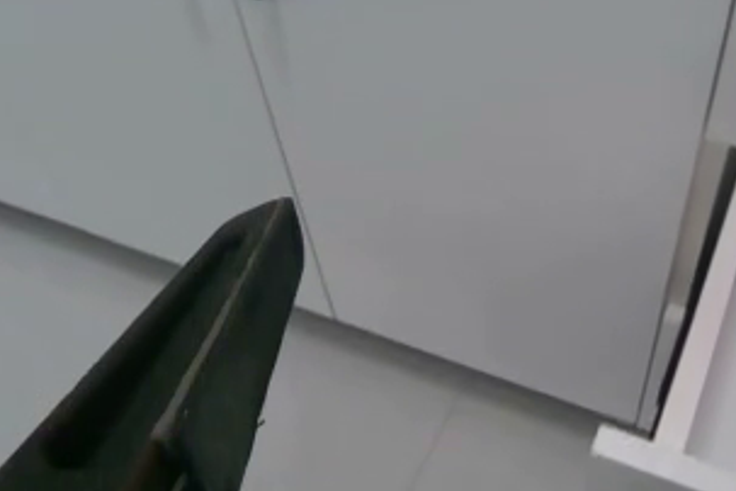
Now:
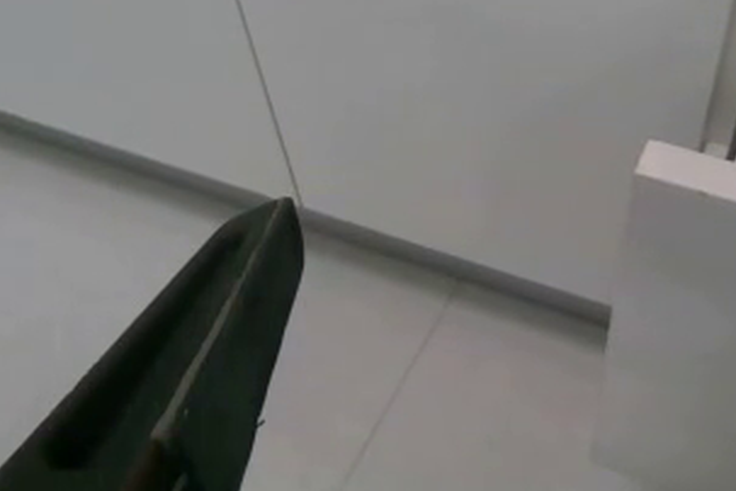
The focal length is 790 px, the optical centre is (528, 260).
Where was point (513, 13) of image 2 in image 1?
[514, 220]
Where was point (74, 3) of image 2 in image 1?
[150, 170]
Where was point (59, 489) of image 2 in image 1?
on the gripper
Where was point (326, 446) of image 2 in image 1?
out of view
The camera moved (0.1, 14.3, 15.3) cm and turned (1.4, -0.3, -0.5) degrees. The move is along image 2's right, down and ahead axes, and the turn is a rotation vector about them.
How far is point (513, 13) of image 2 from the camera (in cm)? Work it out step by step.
Same point in image 1: (514, 220)
Lens distortion: small
Without the rotation = (514, 220) rotated by (-1.4, 0.3, 0.5) degrees = (518, 239)
Disparity in y = 239 - 13 = 226 px
Pixels from centre = 239 - 260 = -21 px
Depth = (focal length · move down - pixels from centre · move ahead) / disparity = (790 · 14.3 - (-21) · 15.3) / 226 = (11297 - (-321.3)) / 226 = 11618.3 / 226 = 51.4 cm
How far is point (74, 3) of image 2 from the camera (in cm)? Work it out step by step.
Same point in image 1: (150, 170)
Lens distortion: small
Without the rotation = (150, 170) rotated by (-1.4, 0.3, 0.5) degrees = (157, 186)
Disparity in y = 186 - 3 = 183 px
Pixels from centre = 186 - 260 = -74 px
Depth = (focal length · move down - pixels from centre · move ahead) / disparity = (790 · 14.3 - (-74) · 15.3) / 183 = (11297 - (-1132.2)) / 183 = 12429.2 / 183 = 67.9 cm
